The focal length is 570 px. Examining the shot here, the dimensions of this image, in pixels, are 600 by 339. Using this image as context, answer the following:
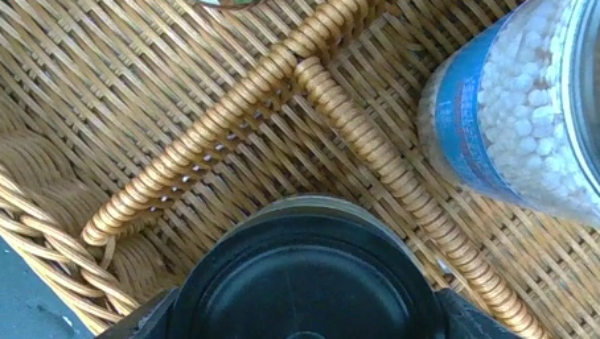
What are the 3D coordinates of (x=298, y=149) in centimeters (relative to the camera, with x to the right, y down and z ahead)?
(-0.1, -0.8, 23.3)

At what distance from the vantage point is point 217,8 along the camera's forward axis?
0.724ft

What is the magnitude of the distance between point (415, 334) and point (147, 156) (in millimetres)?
153

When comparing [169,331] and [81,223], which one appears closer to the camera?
[169,331]

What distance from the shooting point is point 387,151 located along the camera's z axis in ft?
0.583

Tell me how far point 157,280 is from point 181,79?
8.0cm

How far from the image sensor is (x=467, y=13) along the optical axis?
232 millimetres

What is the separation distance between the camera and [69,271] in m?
0.179

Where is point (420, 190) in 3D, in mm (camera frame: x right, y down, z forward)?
(37, 7, 176)

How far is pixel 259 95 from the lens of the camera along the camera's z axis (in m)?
0.178

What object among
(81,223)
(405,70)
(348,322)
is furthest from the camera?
(405,70)

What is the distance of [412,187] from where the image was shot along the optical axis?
17.6cm

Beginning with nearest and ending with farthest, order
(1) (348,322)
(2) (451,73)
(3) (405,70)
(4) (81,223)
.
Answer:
(1) (348,322)
(2) (451,73)
(4) (81,223)
(3) (405,70)

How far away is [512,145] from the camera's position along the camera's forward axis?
0.122 m

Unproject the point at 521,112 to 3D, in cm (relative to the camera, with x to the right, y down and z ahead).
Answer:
(4.4, -1.1, 11.4)

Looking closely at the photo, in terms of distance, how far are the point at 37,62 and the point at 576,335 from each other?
24.7cm

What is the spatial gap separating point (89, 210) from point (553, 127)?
16.6 cm

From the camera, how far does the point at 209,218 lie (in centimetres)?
23.4

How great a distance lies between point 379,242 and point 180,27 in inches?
5.88

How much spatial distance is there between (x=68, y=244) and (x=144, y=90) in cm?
7.7

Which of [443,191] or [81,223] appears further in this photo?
[443,191]

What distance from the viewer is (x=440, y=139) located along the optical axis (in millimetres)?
185
